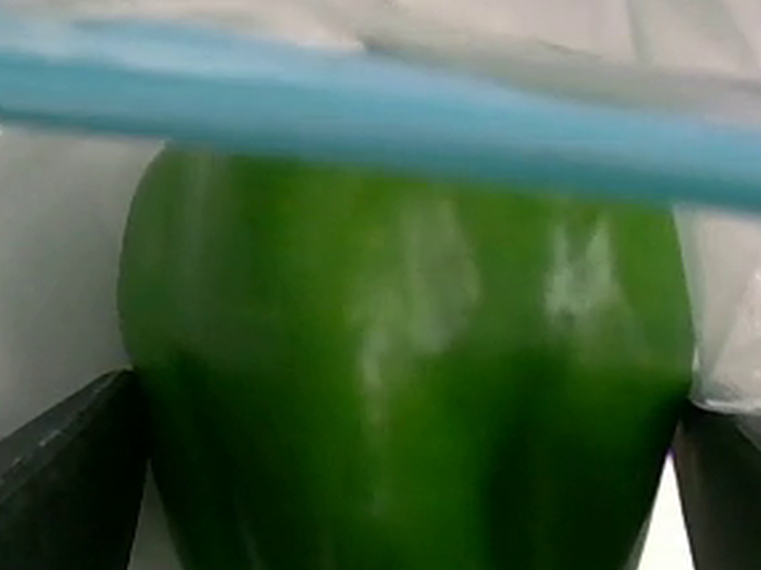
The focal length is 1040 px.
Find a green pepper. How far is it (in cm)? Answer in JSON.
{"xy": [417, 380], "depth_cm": 11.2}
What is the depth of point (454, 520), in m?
0.117
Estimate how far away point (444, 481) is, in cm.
11.5
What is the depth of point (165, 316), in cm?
12.4
